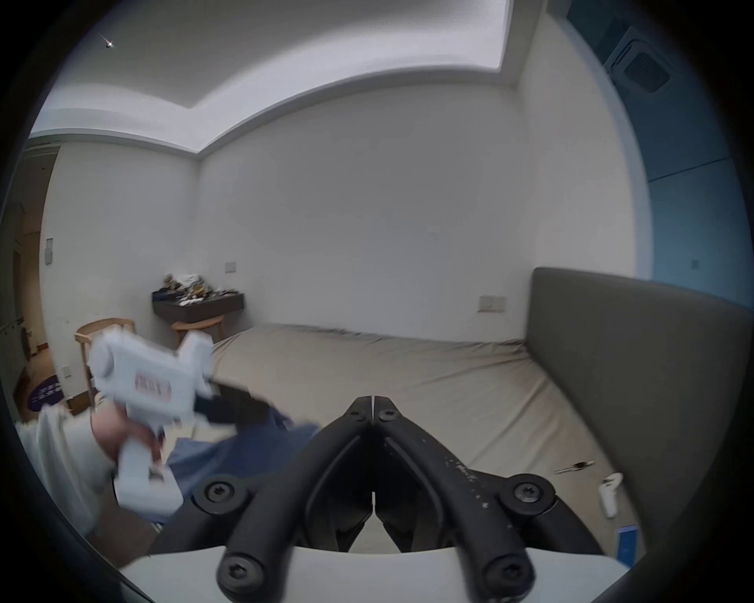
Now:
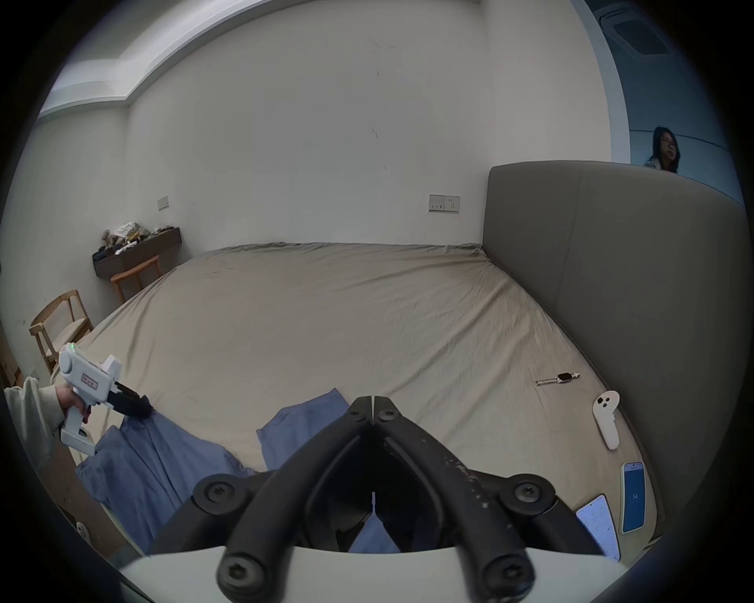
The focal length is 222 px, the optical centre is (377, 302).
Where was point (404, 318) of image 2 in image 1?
[457, 419]
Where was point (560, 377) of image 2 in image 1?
[576, 465]
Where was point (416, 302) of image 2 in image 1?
[466, 405]
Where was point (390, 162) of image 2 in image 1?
[445, 266]
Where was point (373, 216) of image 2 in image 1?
[428, 315]
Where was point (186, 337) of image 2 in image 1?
hidden
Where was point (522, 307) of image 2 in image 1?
[555, 405]
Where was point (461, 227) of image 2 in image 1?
[506, 324]
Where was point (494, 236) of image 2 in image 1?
[535, 334]
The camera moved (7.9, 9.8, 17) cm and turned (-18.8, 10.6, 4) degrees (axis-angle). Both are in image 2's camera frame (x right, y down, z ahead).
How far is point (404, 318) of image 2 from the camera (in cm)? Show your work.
Match in image 1: (457, 419)
Lens distortion: too large to triangulate
Estimated depth ~ 60.8 cm
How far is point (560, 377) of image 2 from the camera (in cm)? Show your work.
Match in image 1: (576, 465)
Lens distortion: too large to triangulate
Estimated depth ~ 37.7 cm
